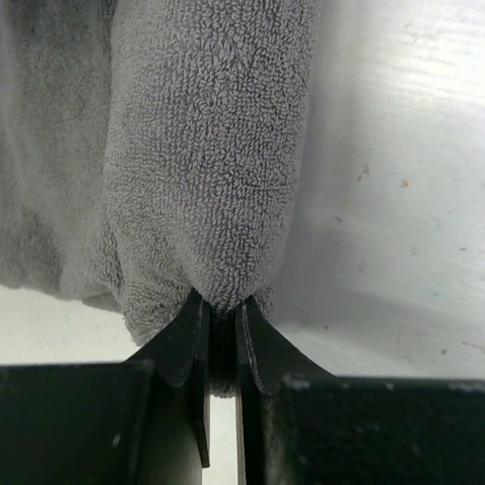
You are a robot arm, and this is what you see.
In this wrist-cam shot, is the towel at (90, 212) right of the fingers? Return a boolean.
False

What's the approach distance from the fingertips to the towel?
5.3 centimeters

